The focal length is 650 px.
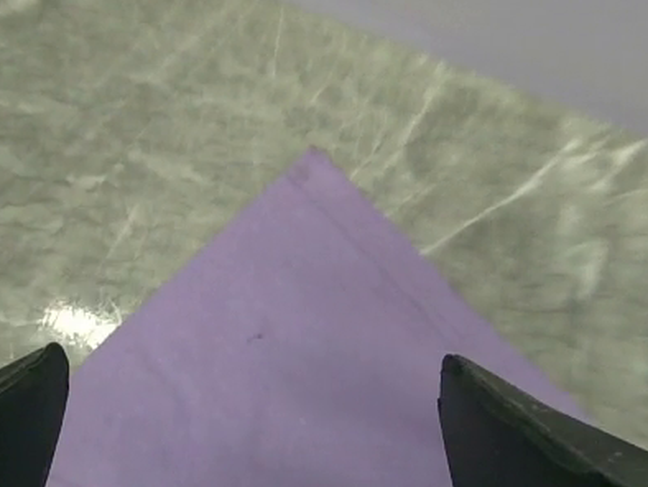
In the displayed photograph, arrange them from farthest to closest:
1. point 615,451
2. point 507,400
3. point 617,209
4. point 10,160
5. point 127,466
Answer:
point 617,209 > point 10,160 > point 127,466 > point 507,400 > point 615,451

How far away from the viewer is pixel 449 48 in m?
0.330

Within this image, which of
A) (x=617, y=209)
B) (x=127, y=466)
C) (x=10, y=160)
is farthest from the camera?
(x=617, y=209)

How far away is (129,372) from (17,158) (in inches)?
4.52

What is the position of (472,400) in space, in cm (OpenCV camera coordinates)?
(2.9, 3.0, 12.5)

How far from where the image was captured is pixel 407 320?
0.302m

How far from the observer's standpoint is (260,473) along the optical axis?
27.9 cm

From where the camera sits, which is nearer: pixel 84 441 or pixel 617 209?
pixel 84 441

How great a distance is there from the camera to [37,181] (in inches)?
11.66

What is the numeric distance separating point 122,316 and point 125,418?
46 millimetres

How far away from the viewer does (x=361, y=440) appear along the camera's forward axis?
288 mm

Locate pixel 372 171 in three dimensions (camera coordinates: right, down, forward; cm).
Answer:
(2.3, -3.4, 31.6)

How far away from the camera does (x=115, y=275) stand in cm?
29.1

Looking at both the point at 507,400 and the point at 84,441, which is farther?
the point at 84,441

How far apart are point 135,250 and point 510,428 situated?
225 mm

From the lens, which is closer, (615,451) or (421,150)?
(615,451)

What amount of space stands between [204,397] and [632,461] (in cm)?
22.3

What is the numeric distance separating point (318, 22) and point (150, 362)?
0.186 metres

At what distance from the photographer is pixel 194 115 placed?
31.2 centimetres

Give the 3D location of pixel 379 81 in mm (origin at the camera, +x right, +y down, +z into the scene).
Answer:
(26, -79, 327)

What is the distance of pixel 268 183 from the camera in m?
0.309

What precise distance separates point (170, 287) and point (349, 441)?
10.8cm

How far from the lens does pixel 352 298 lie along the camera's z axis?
30.1cm
